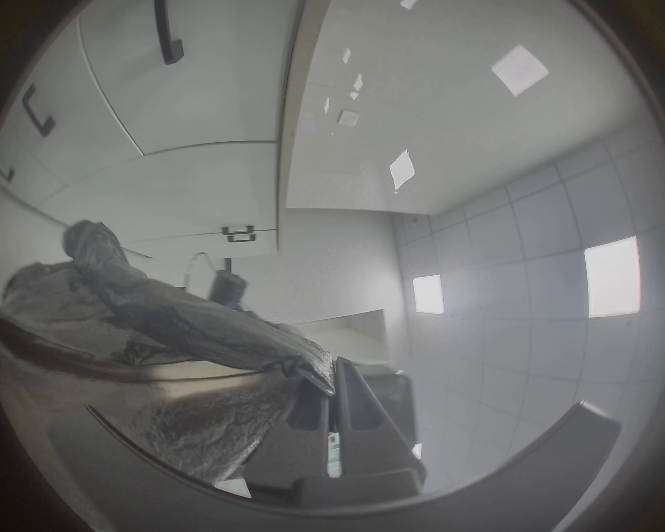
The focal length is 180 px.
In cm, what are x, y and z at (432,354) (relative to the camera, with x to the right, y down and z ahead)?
(151.8, 133.0, 235.8)

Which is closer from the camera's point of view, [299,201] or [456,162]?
[456,162]

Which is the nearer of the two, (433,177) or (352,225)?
(433,177)

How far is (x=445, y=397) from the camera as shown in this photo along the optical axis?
6.698ft

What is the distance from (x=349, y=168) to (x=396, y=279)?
2.26 m

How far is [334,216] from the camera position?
2.75 metres

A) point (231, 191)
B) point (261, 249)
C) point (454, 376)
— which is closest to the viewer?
point (231, 191)

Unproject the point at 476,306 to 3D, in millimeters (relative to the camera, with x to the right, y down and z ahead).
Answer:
(1686, 469, 1737)

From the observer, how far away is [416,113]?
685 millimetres

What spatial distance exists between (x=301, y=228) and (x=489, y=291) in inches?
99.52

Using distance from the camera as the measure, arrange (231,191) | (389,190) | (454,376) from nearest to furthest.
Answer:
(231,191), (389,190), (454,376)

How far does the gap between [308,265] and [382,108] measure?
6.872ft

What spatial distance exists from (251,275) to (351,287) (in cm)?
146.1

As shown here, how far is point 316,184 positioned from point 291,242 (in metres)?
1.29

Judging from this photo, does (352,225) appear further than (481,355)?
Yes

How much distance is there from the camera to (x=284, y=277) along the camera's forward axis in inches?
95.53

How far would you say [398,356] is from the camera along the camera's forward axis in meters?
2.78

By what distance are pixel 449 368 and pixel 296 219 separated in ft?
10.12

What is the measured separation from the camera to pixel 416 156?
1033 millimetres

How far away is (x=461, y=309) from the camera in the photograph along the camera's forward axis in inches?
75.79

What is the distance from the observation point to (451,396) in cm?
195.3

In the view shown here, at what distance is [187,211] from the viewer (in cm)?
36.6

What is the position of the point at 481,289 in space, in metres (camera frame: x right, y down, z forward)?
(1.689, 0.256, 1.667)
